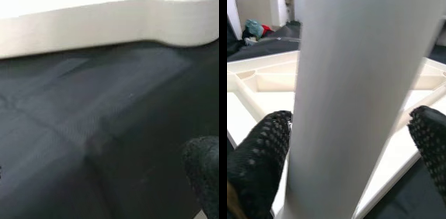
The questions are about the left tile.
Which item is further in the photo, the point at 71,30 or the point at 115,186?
the point at 71,30

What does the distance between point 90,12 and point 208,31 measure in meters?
0.09

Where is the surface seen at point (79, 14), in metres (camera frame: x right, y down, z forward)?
(-0.023, -0.072, 0.242)

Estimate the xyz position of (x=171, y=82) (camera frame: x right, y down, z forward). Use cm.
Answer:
(4.2, -1.8, 22.8)

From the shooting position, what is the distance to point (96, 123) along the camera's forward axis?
0.20m

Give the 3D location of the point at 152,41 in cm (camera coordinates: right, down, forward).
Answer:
(3.4, -5.4, 26.3)

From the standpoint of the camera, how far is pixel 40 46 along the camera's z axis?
25.4 centimetres

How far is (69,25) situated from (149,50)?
0.07 meters

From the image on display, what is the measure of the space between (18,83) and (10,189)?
0.340 feet

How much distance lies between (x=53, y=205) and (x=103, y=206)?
3.1 centimetres

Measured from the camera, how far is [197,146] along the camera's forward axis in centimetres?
9.9

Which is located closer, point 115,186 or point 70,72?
point 115,186

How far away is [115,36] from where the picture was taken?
25.4 cm

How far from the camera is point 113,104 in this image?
210 mm

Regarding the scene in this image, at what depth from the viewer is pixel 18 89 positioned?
234 millimetres

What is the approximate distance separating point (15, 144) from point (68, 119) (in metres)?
0.04

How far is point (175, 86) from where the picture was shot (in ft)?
0.74

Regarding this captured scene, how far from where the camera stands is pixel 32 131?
0.638 feet

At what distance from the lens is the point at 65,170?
17.4cm

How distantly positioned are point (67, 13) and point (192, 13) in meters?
0.09

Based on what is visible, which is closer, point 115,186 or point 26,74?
point 115,186
